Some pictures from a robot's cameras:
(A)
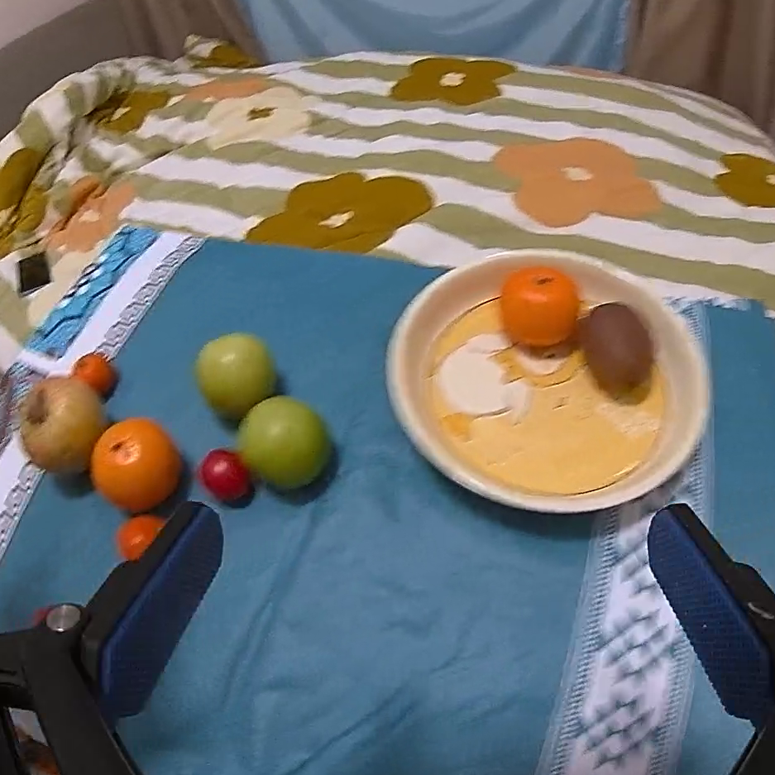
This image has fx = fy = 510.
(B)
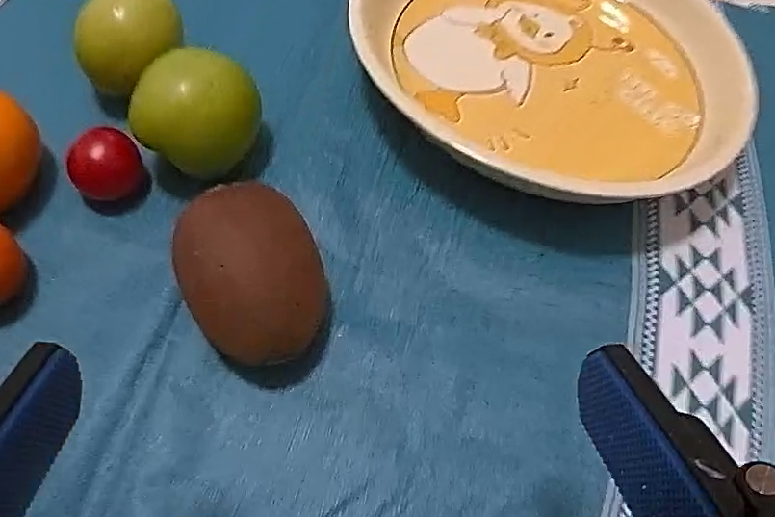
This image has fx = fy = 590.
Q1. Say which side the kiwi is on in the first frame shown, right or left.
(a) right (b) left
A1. a

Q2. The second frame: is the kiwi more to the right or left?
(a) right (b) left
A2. b

